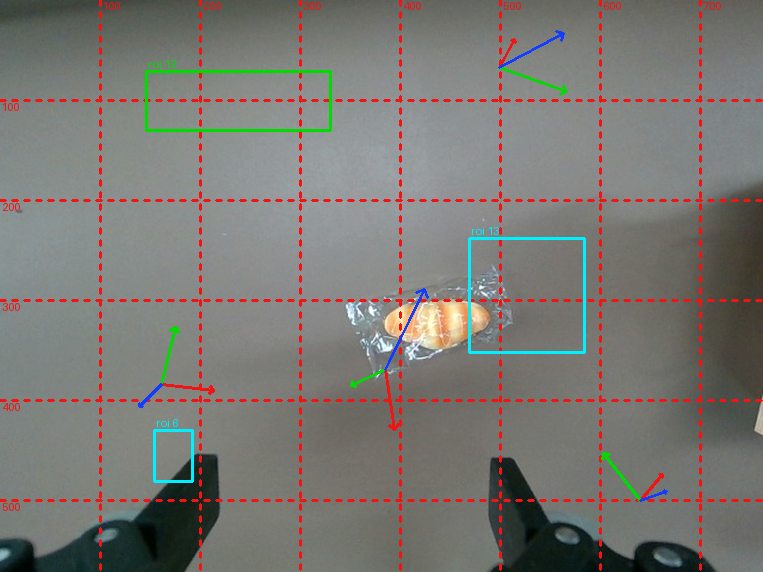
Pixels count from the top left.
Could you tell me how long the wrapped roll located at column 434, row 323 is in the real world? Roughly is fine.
137 millimetres
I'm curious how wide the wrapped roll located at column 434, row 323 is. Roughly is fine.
65 millimetres
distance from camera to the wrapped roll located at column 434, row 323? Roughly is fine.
593 millimetres
